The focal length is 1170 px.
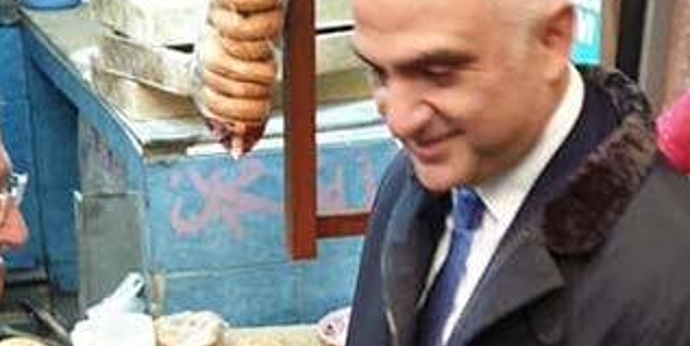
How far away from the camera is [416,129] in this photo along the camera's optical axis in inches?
51.6

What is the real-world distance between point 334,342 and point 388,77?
148 centimetres

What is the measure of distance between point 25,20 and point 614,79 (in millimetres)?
3503

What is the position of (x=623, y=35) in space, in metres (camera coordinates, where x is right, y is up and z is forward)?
(0.63, 0.31, 2.68)

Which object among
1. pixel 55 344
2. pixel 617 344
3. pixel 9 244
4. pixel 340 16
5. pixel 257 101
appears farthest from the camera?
pixel 55 344

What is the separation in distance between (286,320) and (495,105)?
7.23 ft

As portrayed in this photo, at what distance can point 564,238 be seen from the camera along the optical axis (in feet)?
4.14

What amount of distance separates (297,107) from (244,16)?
27 cm

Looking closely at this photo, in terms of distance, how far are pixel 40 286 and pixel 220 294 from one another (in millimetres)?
1861

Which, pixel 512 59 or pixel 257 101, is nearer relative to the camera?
pixel 512 59

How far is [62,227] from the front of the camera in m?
4.80

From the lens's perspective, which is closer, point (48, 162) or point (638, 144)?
point (638, 144)

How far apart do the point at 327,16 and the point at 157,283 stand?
948 millimetres

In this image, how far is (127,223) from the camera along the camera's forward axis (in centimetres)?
340

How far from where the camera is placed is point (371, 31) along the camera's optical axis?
1.29 meters

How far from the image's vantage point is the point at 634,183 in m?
1.27

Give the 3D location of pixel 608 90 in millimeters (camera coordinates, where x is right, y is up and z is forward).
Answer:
(303, 95, 1357)

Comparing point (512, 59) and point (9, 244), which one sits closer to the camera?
point (512, 59)

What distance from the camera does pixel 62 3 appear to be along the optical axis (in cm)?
459

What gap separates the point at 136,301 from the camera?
10.5 feet

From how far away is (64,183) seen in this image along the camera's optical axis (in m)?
4.76

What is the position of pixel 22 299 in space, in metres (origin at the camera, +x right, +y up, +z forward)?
(-1.33, -0.52, 4.83)

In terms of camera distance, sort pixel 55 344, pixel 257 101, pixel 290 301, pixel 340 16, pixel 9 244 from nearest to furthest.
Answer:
1. pixel 9 244
2. pixel 257 101
3. pixel 340 16
4. pixel 290 301
5. pixel 55 344
